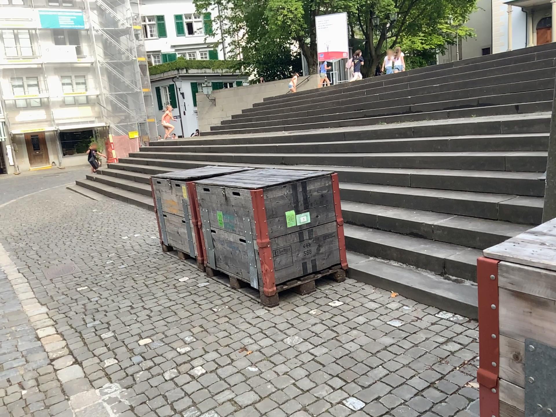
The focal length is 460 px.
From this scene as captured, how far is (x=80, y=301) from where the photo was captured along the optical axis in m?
4.11

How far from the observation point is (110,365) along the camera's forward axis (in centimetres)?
293

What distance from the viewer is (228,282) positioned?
421cm

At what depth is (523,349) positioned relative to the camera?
1384 millimetres

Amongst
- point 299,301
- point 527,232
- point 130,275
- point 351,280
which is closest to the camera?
point 527,232

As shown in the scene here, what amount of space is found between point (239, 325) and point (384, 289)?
1178 mm

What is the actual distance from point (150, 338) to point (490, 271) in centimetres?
247

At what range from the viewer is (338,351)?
2.77m

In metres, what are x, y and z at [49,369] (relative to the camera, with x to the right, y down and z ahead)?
(-1.43, 1.03, 2.97)

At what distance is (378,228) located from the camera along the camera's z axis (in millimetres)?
4520

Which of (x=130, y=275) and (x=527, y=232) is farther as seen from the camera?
(x=130, y=275)

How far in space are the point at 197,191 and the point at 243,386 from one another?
217 centimetres

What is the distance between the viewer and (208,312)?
357cm

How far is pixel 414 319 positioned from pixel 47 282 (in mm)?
3673

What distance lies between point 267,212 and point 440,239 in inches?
58.2

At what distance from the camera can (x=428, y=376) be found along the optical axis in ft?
7.93

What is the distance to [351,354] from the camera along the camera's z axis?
2.73 meters

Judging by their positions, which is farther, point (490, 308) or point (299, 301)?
point (299, 301)

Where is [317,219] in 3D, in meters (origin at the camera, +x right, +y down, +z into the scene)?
(0.35, 0.09, 3.72)

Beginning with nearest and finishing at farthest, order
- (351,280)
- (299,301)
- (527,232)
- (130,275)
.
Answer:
1. (527,232)
2. (299,301)
3. (351,280)
4. (130,275)

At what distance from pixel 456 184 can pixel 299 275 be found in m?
1.81

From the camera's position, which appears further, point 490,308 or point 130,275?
point 130,275

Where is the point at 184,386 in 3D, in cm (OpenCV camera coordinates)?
(-50, 100, 259)
